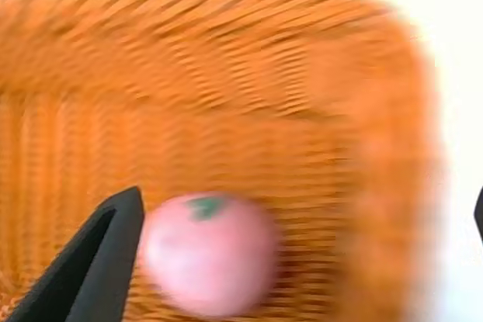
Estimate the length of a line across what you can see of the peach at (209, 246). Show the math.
Actual span ~ 6.2 cm
Edges: (203, 317), (214, 191)
Span in pixels = sqrt((214 - 203)**2 + (317 - 191)**2) = 126 px
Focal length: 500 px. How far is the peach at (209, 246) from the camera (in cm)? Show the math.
Depth = focal length * actual span / span in pixels = 500 * 6.2 / 126 = 24.6 cm
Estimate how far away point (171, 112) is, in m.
0.287
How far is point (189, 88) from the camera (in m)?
0.268
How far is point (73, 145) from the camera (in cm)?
30.6
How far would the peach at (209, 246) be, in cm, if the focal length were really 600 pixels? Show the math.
Depth = focal length * actual span / span in pixels = 600 * 6.2 / 126 = 29.5 cm
